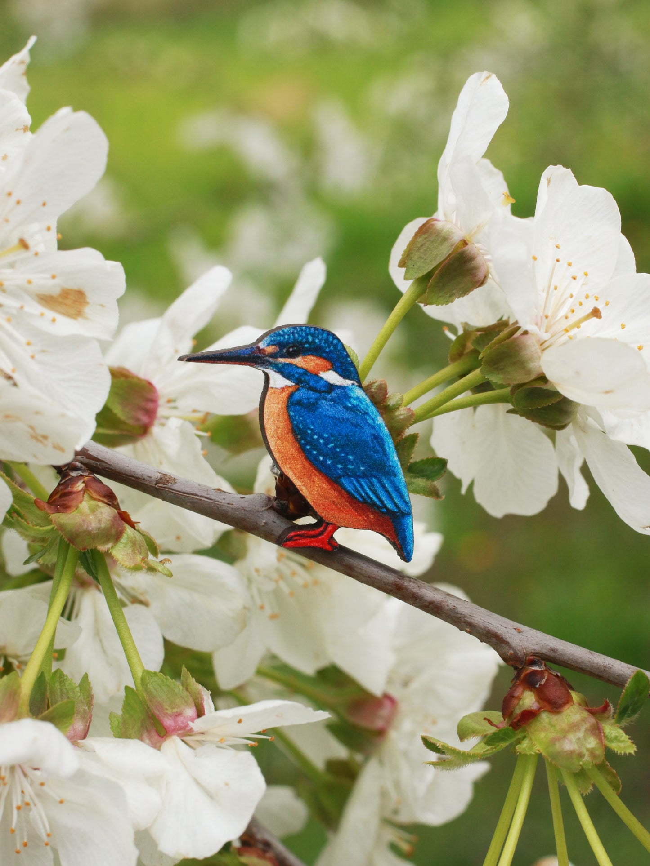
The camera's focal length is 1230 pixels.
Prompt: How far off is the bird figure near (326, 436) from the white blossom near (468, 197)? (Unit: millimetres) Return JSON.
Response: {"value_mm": 33}

